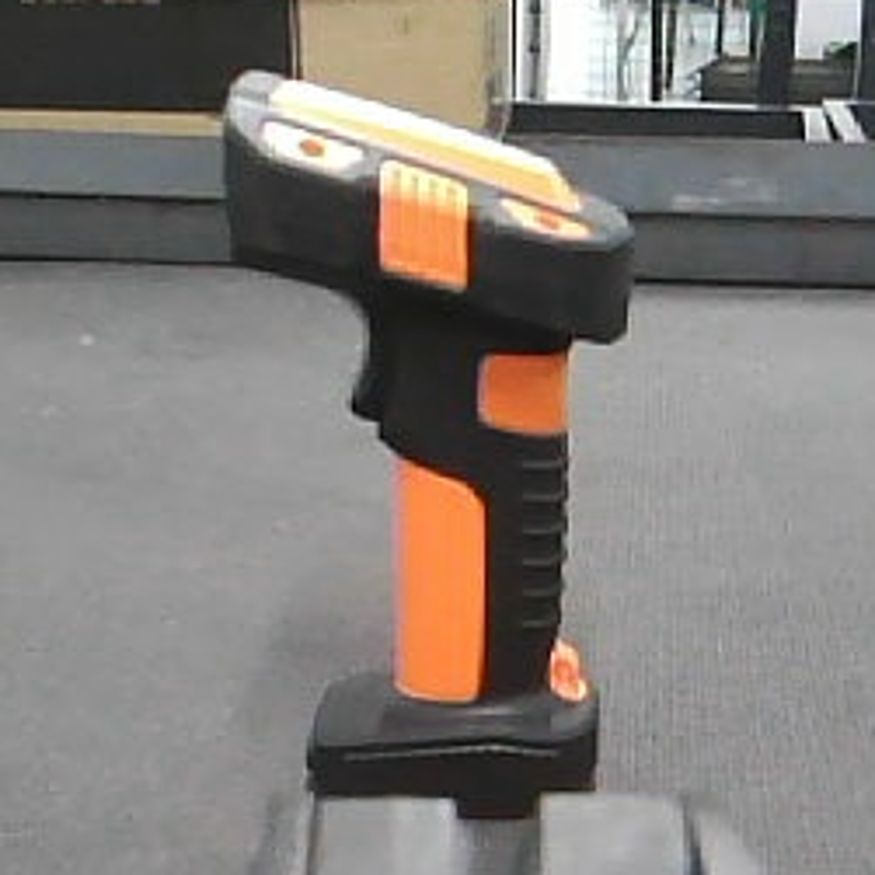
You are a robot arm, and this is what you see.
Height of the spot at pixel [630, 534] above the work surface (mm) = 0
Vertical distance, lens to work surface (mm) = 241
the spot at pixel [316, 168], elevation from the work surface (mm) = 173
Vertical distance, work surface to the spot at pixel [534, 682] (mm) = 34
